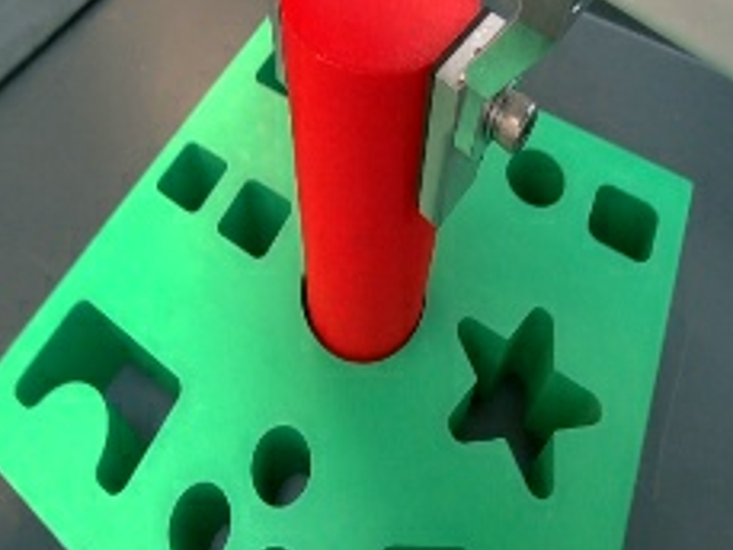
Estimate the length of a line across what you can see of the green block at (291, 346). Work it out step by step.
True size: about 24.3 cm
Opposite edges: (49, 298), (646, 417)
Size in pixels = sqrt((646 - 49)^2 + (417 - 298)^2) = 609 px
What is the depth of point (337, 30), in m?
0.116
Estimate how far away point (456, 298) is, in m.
0.206
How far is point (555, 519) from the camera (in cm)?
16.7
